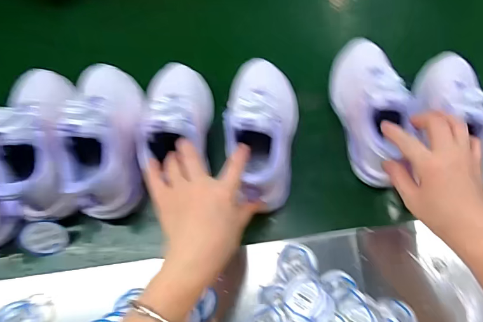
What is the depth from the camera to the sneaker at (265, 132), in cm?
44.5
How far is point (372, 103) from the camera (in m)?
0.423
